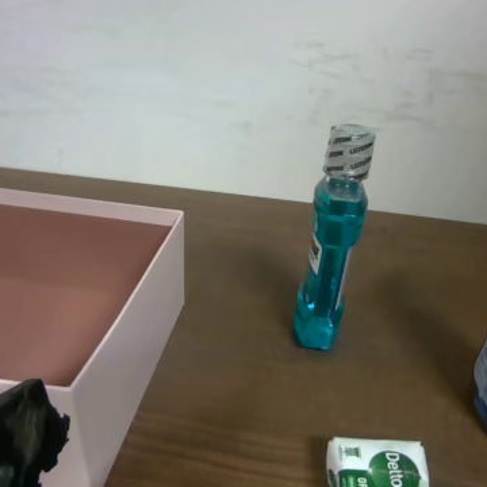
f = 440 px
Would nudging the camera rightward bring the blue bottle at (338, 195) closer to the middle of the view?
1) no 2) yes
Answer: 2)
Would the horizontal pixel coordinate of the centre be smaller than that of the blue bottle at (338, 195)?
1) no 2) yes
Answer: 2)
